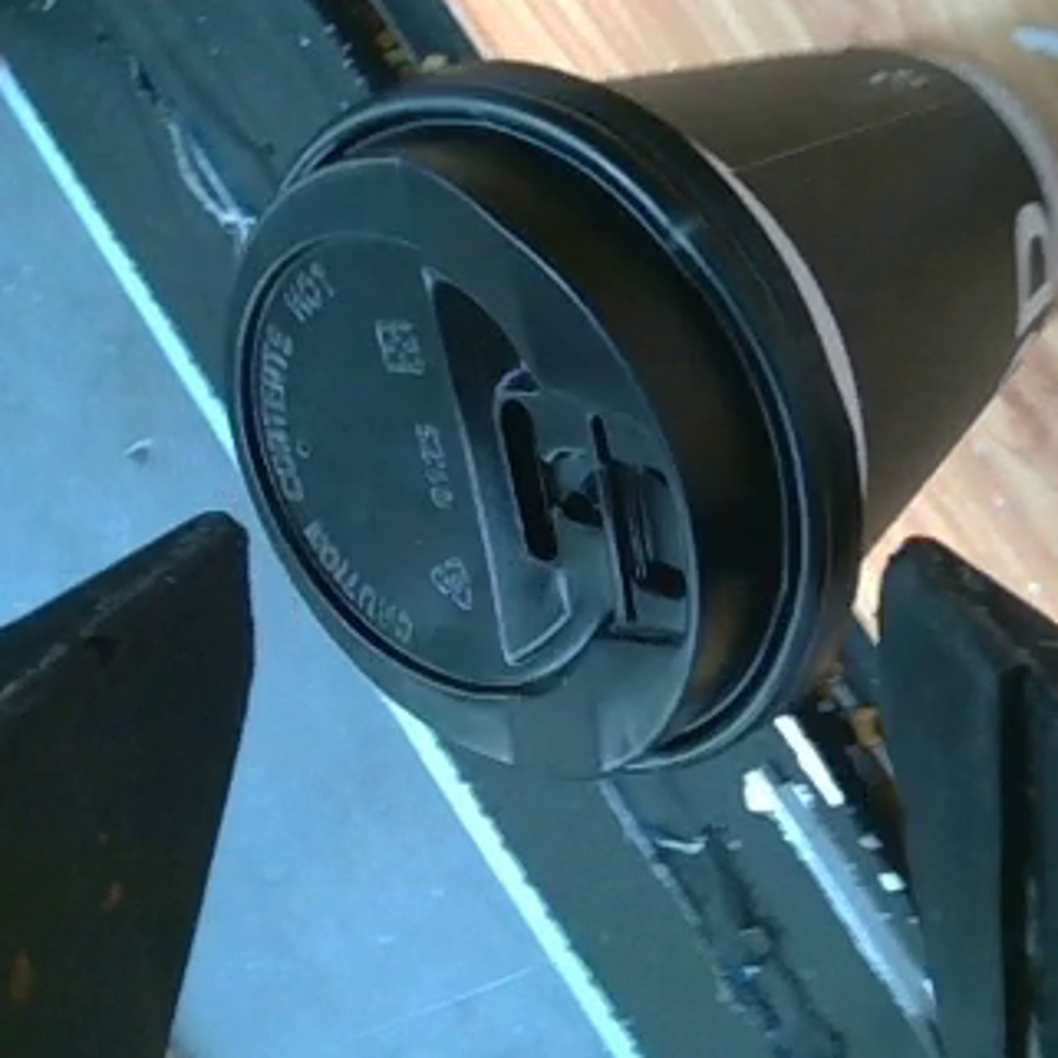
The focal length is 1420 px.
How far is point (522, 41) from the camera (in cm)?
29.4
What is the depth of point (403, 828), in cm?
42.3
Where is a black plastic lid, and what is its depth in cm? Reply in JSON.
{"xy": [548, 482], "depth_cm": 15.7}
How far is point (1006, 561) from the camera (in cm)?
26.4
